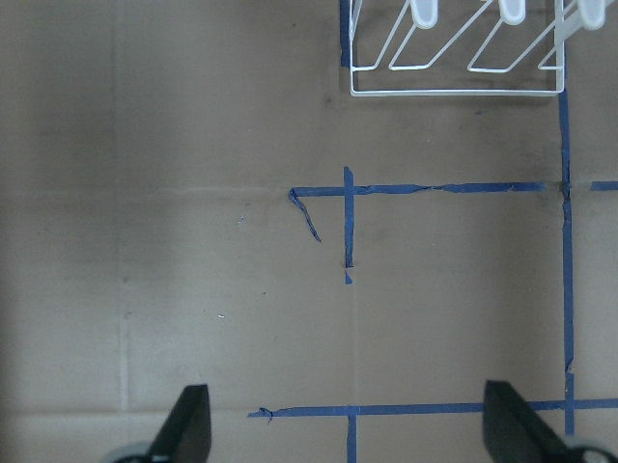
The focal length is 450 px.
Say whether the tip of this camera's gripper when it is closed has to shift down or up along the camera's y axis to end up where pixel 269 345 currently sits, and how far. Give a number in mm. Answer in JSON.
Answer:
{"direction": "down", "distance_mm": 67}

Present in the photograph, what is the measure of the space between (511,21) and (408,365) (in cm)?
34.3

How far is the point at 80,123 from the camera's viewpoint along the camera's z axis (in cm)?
48.7

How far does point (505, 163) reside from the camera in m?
0.49

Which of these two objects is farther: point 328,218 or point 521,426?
point 328,218

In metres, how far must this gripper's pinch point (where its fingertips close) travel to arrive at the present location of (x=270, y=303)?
0.33

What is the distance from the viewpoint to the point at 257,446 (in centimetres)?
48.9

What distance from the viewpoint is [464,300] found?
489mm

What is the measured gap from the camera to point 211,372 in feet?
1.60

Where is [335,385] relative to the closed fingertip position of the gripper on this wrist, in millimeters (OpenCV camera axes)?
(15, 110, 329)

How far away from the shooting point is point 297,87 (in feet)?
1.60

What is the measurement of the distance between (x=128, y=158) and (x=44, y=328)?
0.21m

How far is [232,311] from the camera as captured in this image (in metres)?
0.49

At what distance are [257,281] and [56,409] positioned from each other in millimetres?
261

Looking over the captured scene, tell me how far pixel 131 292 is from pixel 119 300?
16 millimetres

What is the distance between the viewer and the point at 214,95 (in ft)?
1.60

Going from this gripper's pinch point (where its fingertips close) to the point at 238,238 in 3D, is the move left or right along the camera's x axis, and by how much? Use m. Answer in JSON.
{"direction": "left", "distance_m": 0.091}

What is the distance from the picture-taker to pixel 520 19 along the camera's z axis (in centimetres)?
33.1

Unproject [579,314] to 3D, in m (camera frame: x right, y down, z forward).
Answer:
(0.294, 0.092, 0.490)

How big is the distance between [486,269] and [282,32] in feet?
1.12

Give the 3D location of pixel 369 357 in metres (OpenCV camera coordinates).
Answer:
(0.063, 0.137, 0.489)

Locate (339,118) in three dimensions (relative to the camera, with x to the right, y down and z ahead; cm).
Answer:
(3.1, -12.3, 48.9)

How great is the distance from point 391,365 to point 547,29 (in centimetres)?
39.5

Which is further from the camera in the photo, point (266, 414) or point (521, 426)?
point (266, 414)
